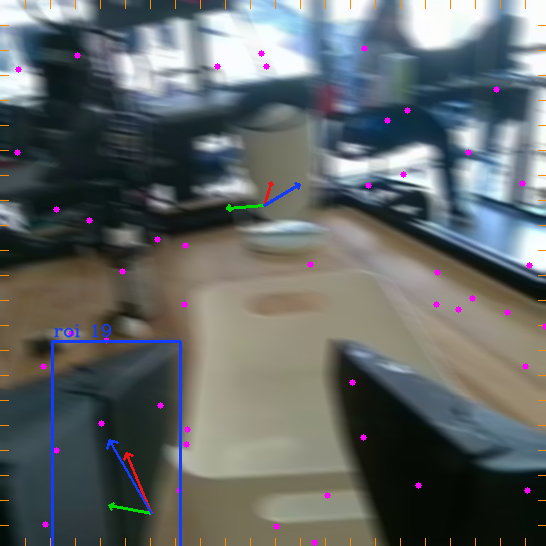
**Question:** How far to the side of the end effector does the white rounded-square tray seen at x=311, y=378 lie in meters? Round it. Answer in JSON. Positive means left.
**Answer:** {"left_m": -0.06}

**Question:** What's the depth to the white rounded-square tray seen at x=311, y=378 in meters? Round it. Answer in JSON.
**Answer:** {"estimate_m": 0.38}

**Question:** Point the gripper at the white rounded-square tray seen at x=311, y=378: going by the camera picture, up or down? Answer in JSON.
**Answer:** {"estimate": "down"}

